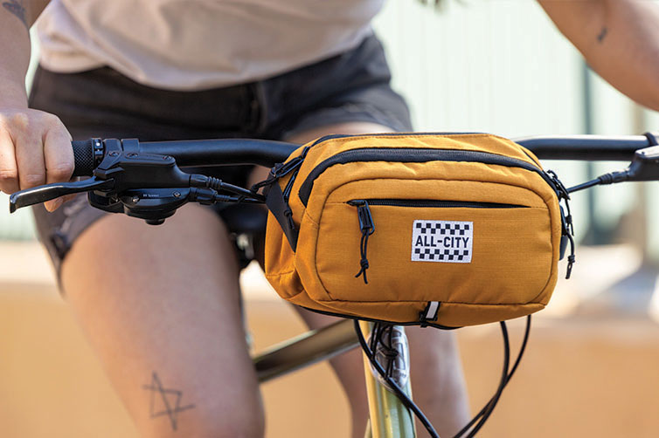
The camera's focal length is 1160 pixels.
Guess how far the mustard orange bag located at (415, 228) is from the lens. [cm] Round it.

approximately 84 cm

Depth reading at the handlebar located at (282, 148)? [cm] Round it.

approximately 98 cm

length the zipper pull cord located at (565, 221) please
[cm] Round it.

approximately 8 cm

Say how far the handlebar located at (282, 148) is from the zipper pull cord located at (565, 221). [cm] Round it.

approximately 24 cm

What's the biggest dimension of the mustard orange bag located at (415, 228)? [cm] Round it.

approximately 22 cm

